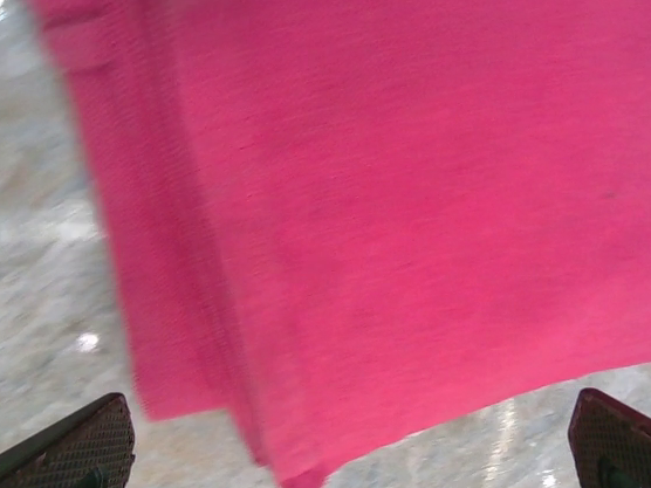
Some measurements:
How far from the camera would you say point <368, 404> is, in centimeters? About 18.8cm from the camera.
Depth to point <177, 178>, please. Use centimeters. 13.7cm or so.
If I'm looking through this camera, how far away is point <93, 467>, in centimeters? Point <93, 467> sits about 8.3cm away.
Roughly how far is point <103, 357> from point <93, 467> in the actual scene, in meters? Just about 0.098m.
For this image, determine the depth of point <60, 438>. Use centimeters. It's 7.4cm away.
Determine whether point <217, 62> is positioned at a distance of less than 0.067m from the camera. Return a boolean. False
